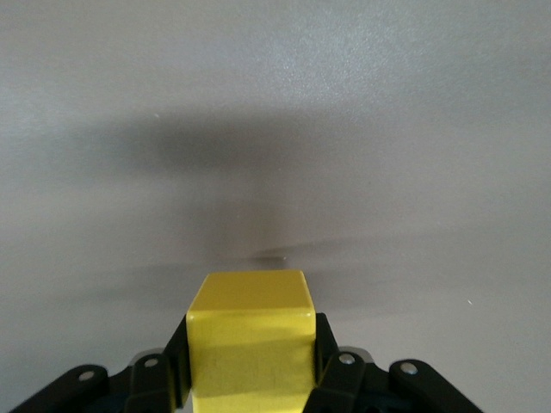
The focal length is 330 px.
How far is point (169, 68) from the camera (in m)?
0.165
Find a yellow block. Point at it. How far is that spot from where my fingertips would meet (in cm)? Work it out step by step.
Where the fingertips would meet: pixel (255, 329), depth ≈ 16.4 cm
Yellow block: pixel (251, 320), depth ≈ 12.7 cm
Ahead = object depth - fingertip depth = 12.7 - 16.4 = -3.7 cm
Right of the fingertips ≈ 0.1 cm
Down from the fingertips ≈ -1.7 cm
Distance = sqrt(ahead^2 + right^2 + down^2) = sqrt((-3.7)^2 + 0.1^2 + (-1.7)^2) = 4.1 cm
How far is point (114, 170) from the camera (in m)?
0.180
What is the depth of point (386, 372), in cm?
11.5
